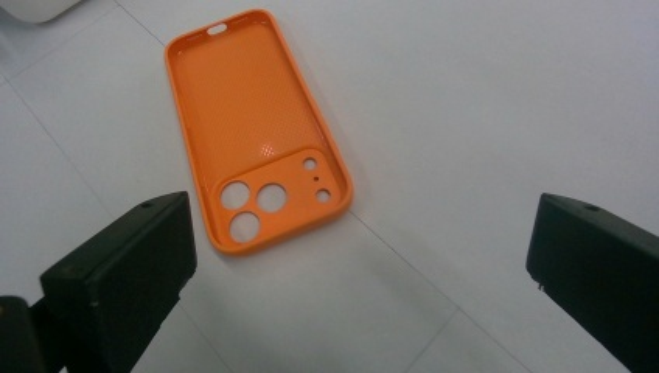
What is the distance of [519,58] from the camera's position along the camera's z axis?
0.20 meters

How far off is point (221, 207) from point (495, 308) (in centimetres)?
14.2

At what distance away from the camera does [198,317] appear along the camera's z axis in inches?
6.40

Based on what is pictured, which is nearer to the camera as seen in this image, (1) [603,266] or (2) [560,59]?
(1) [603,266]

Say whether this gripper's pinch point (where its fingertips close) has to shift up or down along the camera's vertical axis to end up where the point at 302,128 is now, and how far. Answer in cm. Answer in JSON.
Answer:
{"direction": "up", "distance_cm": 4.0}

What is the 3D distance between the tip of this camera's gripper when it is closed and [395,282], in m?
0.07

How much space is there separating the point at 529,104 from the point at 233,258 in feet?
0.60

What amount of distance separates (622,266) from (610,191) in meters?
0.13

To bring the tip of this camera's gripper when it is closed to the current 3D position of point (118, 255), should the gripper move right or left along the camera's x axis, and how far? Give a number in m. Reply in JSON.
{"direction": "left", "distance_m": 0.048}

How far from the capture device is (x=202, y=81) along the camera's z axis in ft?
0.70

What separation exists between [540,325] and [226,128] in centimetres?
18.8

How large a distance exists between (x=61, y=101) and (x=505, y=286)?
0.931 feet

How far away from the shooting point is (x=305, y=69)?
211mm

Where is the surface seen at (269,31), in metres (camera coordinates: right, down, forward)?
(-0.039, -0.103, 0.224)

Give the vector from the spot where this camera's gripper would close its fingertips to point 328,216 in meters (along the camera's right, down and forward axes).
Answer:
(-0.009, 0.009, 0.059)

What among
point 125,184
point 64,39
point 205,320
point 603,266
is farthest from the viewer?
point 64,39

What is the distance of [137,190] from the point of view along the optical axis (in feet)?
0.63

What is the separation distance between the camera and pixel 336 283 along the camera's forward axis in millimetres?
163

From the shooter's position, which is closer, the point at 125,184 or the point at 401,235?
the point at 401,235

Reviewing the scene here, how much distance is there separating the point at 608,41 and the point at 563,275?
195 mm

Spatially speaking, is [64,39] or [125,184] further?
[64,39]

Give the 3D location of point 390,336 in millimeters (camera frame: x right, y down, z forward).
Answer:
(28, 68, 152)

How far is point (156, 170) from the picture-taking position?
7.66 inches

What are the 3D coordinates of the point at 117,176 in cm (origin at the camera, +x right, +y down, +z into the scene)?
(-12.3, -0.6, 19.6)

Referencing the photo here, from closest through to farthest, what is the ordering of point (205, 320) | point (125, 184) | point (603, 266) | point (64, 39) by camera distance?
point (603, 266)
point (205, 320)
point (125, 184)
point (64, 39)

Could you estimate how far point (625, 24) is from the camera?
204 mm

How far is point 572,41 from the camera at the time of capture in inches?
7.98
